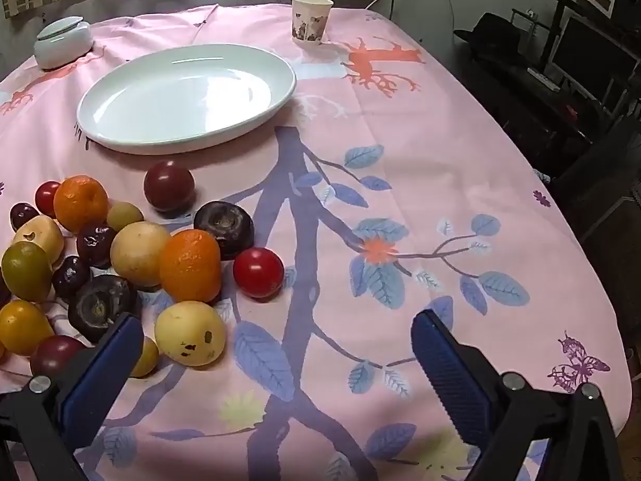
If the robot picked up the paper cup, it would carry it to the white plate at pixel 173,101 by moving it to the left in the frame.
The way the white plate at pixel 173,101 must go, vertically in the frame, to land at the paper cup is up.
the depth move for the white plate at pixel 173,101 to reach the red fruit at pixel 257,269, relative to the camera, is closer
